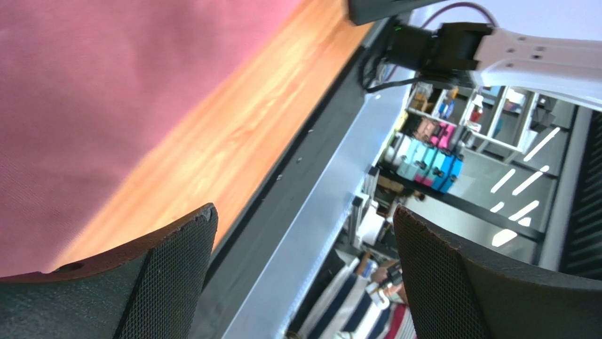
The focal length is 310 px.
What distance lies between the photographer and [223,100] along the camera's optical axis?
20.9 centimetres

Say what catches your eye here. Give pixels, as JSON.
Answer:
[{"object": "rose cloth", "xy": [91, 92]}]

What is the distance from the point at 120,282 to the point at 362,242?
1.201 meters

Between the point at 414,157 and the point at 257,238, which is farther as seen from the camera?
the point at 414,157

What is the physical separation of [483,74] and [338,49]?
0.662 feet

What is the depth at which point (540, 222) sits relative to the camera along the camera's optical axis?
3822mm

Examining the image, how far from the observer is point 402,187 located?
4.512 meters

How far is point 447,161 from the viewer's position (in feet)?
12.918

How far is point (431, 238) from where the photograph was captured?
0.102 m

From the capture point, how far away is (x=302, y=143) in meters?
0.365

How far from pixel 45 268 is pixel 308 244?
48.1cm

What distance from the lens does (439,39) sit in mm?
435

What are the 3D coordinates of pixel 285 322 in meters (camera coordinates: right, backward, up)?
(-0.047, -0.728, -0.359)

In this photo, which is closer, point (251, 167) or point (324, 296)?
point (251, 167)

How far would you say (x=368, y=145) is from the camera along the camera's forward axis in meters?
0.730

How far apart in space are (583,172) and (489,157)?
42.17 inches

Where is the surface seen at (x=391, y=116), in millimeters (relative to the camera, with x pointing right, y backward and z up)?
(240, -853, 158)

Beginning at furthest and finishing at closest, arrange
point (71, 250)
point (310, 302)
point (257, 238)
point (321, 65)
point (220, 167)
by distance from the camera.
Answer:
point (310, 302) → point (257, 238) → point (321, 65) → point (220, 167) → point (71, 250)
